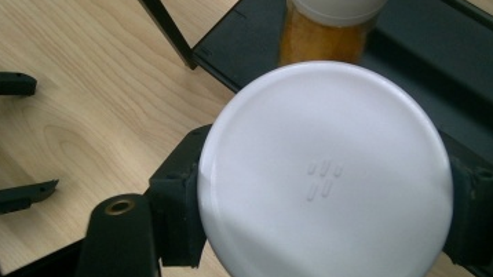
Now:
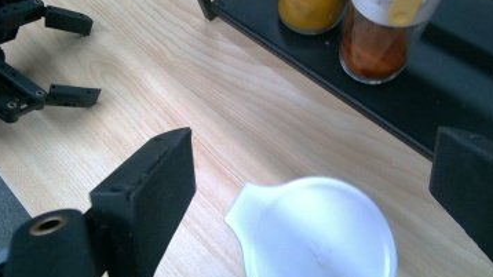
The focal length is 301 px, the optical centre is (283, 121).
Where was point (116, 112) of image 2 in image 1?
[83, 197]
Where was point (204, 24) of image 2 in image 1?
[184, 73]
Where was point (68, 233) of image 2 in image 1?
on the gripper
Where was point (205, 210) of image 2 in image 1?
out of view
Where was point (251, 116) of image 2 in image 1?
hidden
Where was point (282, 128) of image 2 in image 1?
hidden
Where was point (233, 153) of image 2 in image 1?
hidden
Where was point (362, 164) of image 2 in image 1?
hidden
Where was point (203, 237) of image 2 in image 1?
out of view
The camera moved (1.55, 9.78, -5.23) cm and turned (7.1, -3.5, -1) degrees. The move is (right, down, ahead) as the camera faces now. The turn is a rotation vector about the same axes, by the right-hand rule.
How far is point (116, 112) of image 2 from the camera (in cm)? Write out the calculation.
Same point in image 1: (83, 197)
Lens distortion: small
Without the rotation = (83, 197) rotated by (-7.1, 3.5, 1) degrees = (100, 231)
Shift in y = 231 - 112 = 119 px
Pixels from centre = 231 - 121 = 110 px
Depth = (focal length * move down - pixels from centre * move ahead) / shift = (301 * 9.78 - 110 * (-5.23)) / 119 = (2943.78 - (-575.3)) / 119 = 3519.08 / 119 = 29.6 cm
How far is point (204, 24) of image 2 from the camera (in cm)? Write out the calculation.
Same point in image 1: (184, 73)
Lens distortion: small
Without the rotation = (184, 73) rotated by (-7.1, 3.5, 1) degrees = (206, 110)
Shift in y = 110 - 24 = 86 px
Pixels from centre = 110 - 121 = -11 px
Depth = (focal length * move down - pixels from centre * move ahead) / shift = (301 * 9.78 - (-11) * (-5.23)) / 86 = (2943.78 - 57.53) / 86 = 2886.25 / 86 = 33.6 cm
